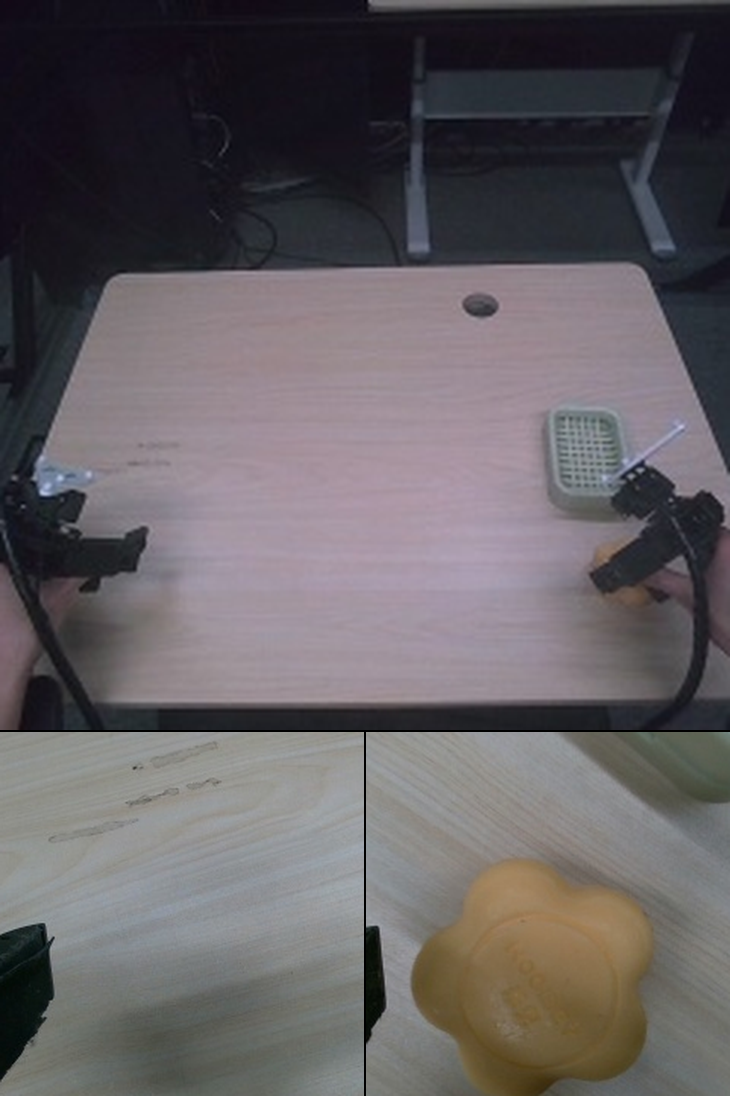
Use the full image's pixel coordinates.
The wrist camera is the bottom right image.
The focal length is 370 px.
depth of the pale green soap dish at <715, 751>
Answer in a sentence.
From the viewpoint of this photo, the pale green soap dish at <715, 751> is 0.095 m away.

Find the distance between the pale green soap dish at <715, 751> and the spot at pixel <514, 821>. Reply in plain English.
Straight-line distance, the pale green soap dish at <715, 751> to the spot at pixel <514, 821>: 0.059 m.

Is the flower-shaped orange soap at <533, 981> less than 0.06 m out from the lens? Answer yes or no.
No.

I need the actual distance from the spot at pixel <431, 824> to the flower-shaped orange soap at <533, 981>, not the on-screen one. Answer in a sentence.
The direct distance between the spot at pixel <431, 824> and the flower-shaped orange soap at <533, 981> works out to 0.064 m.

